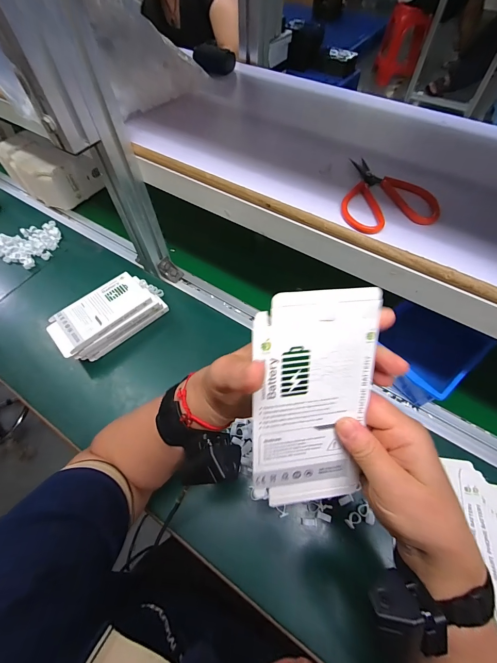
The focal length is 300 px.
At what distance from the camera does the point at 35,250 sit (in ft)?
2.000

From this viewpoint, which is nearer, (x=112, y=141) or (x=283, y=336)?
(x=283, y=336)

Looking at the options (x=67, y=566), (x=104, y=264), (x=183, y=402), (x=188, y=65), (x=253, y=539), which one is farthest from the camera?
(x=104, y=264)

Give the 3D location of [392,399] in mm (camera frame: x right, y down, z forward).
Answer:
(219, 103, 463)

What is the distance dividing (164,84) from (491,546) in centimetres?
71.0

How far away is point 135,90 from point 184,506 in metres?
0.550

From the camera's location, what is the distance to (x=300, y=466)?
23.6 centimetres

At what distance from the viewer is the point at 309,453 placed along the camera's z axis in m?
0.232

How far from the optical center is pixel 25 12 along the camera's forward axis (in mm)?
268

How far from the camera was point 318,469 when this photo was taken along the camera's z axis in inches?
9.43

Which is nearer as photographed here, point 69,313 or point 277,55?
point 69,313

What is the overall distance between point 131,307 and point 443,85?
8.376 ft

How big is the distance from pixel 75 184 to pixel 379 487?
0.772 m

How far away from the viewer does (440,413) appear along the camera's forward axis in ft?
1.458

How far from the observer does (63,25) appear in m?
0.293

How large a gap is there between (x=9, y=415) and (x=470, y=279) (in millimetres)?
1380

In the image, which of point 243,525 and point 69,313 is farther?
point 69,313

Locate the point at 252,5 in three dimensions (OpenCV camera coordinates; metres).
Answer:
(0.007, -0.514, 0.480)

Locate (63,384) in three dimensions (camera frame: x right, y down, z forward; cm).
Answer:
(-29.8, 8.6, 48.9)

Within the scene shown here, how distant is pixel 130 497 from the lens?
31.0 cm

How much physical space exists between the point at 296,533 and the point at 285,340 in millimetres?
309

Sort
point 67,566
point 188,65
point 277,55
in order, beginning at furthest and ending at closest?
1. point 277,55
2. point 188,65
3. point 67,566

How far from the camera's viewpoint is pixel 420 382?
0.401 metres
